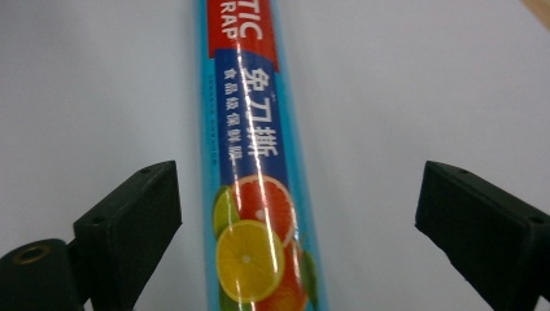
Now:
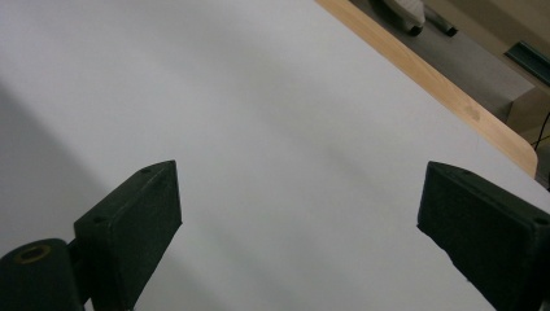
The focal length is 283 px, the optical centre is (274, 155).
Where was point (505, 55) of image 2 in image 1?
out of view
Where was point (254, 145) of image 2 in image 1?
[403, 160]
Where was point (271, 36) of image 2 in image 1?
[440, 33]
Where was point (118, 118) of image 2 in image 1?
hidden
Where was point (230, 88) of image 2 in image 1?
[386, 90]
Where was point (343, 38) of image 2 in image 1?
[531, 43]
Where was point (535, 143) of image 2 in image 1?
out of view
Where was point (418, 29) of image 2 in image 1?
out of view
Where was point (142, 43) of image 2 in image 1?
[306, 27]
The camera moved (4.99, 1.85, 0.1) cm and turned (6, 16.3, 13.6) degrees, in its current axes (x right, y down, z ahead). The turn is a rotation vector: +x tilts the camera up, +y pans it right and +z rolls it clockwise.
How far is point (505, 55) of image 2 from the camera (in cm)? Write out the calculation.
Same point in image 1: out of view, so can't triangulate
Depth by eye: about 106.9 cm
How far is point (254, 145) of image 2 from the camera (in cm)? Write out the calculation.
Same point in image 1: (403, 160)
Lens distortion: small
Corrected for the turn = (403, 160) rotated by (-6, -16.3, -13.6) degrees = (317, 169)
Parallax in x = 317 - 254 = 63 px
Pixels from centre = 317 - 274 = 43 px
Depth = (focal length * move right - pixels from centre * move ahead) / parallax = (283 * 4.99 - 43 * 0.1) / 63 = (1412.17 - 4.3) / 63 = 1407.87 / 63 = 22.3 cm
